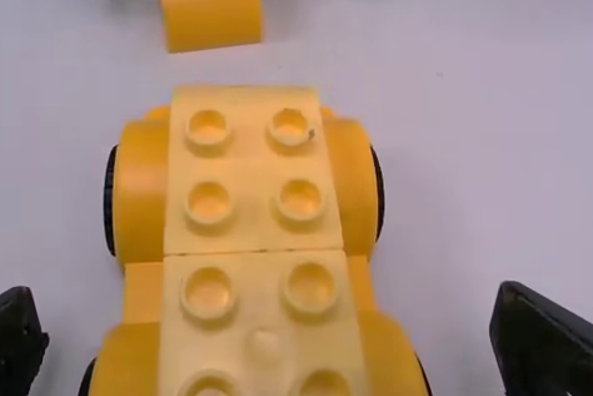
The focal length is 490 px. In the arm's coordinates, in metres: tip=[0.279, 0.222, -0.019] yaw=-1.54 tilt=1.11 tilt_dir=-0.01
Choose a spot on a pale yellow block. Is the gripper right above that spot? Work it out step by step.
Pale yellow block: at (259, 327)
Spot straight below the gripper: (266, 312)
Gap right in the image ~ -0.003 m
Gap up in the image ~ -0.008 m
Image right, in the arm's axes = (cos(yaw), sin(yaw)) = (cos(-1.54), sin(-1.54)) = (0.031, -1.000)
Image up, in the arm's axes = (-sin(yaw), cos(yaw)) = (1.000, 0.031)
Move = gap right * image right + gap up * image up = -0.003 * (0.031, -1.000) + (-0.008) * (1.000, 0.031) = (-0.008, 0.003) m
Target = tip + move = (0.279, 0.222) + (-0.008, 0.003) = (0.271, 0.225) m
Distance to move = sqrt((-0.008)**2 + 0.003**2) = 0.009 m
Lined up (within 0.02 m)? 0.009 < 0.02, so yes
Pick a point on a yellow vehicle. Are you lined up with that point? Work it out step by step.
Yellow vehicle: at (243, 196)
Spot straight below the gripper: (266, 312)
Gap right in the image ~ -0.007 m
Gap up in the image ~ 0.016 m
Image right, in the arm's axes = (cos(yaw), sin(yaw)) = (cos(-1.54), sin(-1.54)) = (0.031, -1.000)
Image up, in the arm's axes = (-sin(yaw), cos(yaw)) = (1.000, 0.031)
Move = gap right * image right + gap up * image up = -0.007 * (0.031, -1.000) + 0.016 * (1.000, 0.031) = (0.016, 0.007) m
Target = tip + move = (0.279, 0.222) + (0.016, 0.007) = (0.295, 0.229) m
Distance to move = sqrt(0.016**2 + 0.007**2) = 0.017 m
Lined up (within 0.02 m)? 0.017 < 0.02, so yes
